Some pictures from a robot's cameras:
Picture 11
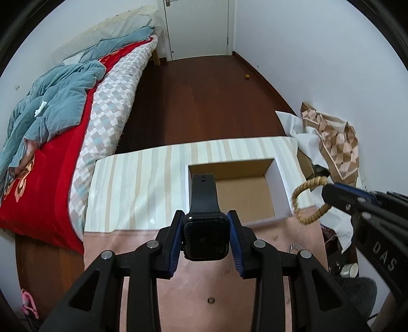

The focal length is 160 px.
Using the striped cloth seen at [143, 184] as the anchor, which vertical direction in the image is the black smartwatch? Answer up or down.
down
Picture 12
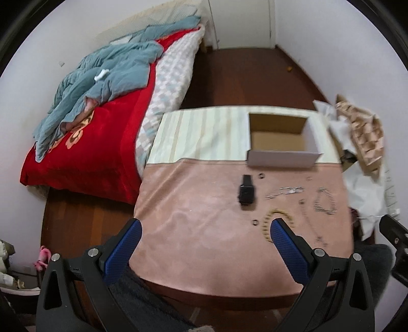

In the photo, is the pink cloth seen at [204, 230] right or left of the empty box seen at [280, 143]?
left
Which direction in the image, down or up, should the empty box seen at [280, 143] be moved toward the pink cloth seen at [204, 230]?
down
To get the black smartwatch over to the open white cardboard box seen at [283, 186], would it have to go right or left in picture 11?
right
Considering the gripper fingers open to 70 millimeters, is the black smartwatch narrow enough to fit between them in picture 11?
yes
